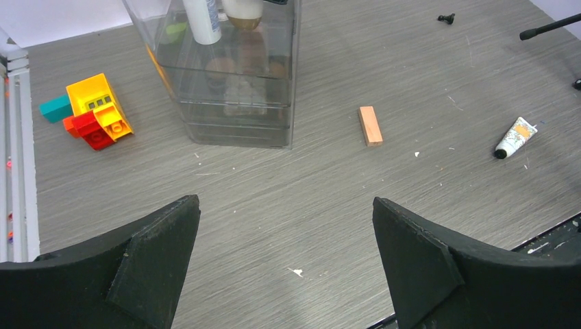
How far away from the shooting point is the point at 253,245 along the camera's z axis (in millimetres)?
423

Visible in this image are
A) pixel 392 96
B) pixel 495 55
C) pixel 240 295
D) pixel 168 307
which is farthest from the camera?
pixel 495 55

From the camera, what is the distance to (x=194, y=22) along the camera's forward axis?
0.416 metres

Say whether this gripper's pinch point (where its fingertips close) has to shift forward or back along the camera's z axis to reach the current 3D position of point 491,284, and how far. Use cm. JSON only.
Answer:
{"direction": "back", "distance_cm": 8.7}

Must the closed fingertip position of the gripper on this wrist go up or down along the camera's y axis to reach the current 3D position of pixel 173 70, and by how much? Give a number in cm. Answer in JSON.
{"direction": "up", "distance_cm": 13.3}

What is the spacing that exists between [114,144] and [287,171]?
0.960 ft

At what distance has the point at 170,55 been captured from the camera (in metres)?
0.344

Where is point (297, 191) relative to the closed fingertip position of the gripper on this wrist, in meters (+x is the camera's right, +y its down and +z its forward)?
(0.014, 0.021, 0.314)

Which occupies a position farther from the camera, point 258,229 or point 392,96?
point 392,96

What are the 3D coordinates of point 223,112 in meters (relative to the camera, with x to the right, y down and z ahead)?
(-0.094, -0.077, 0.420)

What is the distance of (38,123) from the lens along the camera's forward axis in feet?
1.665

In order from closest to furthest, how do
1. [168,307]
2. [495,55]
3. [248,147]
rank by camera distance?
[168,307]
[248,147]
[495,55]

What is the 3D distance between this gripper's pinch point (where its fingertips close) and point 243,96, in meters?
0.270

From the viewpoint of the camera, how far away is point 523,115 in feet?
1.792

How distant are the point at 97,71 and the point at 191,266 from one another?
42.8 centimetres

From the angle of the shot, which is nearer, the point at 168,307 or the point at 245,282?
the point at 168,307

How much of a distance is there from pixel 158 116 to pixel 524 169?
63.4 centimetres

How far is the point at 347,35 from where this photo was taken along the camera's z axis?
24.99 inches

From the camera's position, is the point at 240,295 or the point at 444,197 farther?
the point at 444,197

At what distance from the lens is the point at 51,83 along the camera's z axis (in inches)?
21.58

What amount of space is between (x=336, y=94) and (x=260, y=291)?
366 mm

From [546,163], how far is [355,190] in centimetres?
33.7

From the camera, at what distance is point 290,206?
0.451 metres

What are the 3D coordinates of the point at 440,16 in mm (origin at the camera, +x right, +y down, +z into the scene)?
(341, -342, 667)

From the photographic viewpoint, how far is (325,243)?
427 mm

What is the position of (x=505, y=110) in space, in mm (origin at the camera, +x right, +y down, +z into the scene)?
(404, -106, 551)

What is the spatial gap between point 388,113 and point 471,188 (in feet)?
0.608
